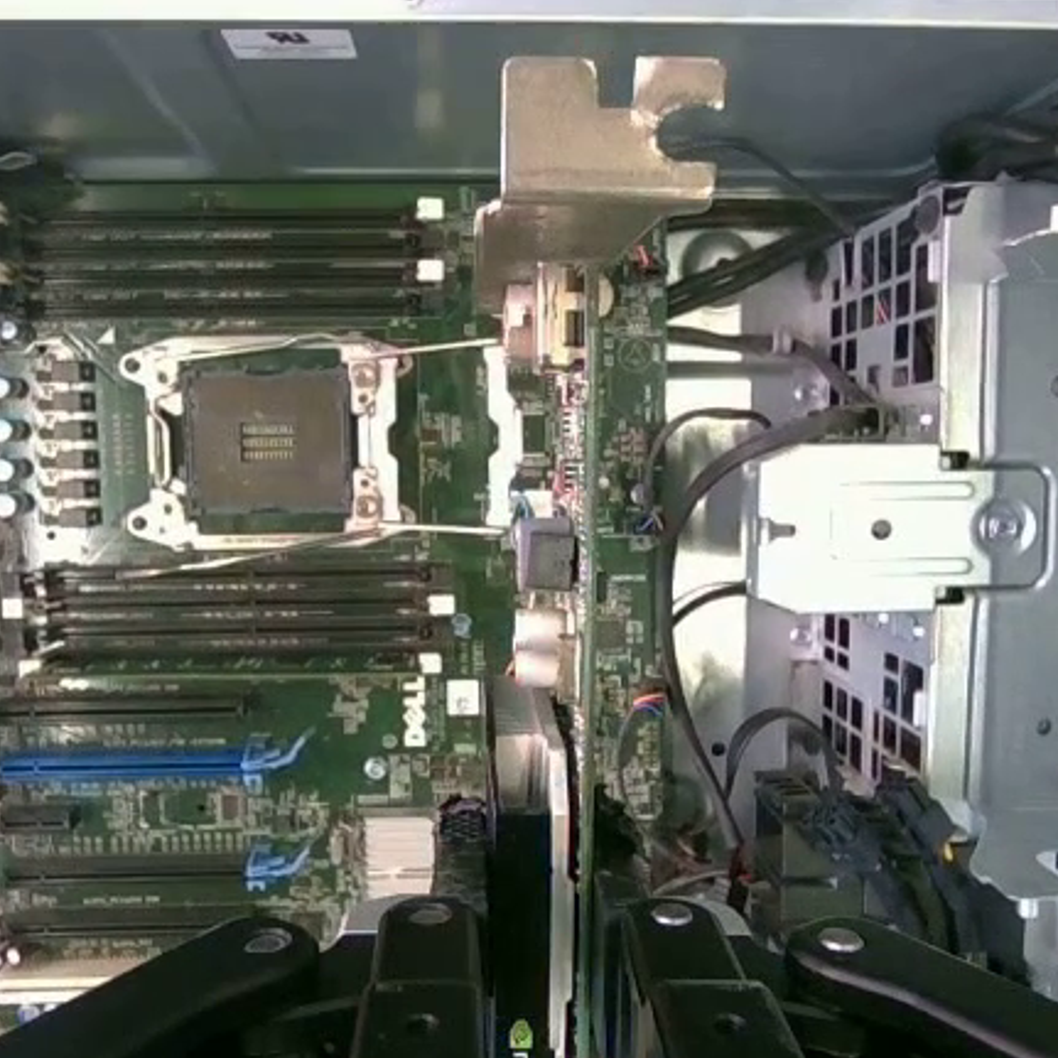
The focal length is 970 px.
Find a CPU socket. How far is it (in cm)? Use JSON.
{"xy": [268, 452], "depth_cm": 34.3}
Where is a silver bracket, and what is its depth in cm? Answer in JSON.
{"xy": [590, 182], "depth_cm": 11.4}
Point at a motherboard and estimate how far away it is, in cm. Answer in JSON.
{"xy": [227, 501], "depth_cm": 34.5}
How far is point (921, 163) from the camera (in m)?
0.319
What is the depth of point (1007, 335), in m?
0.273
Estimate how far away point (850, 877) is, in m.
0.291
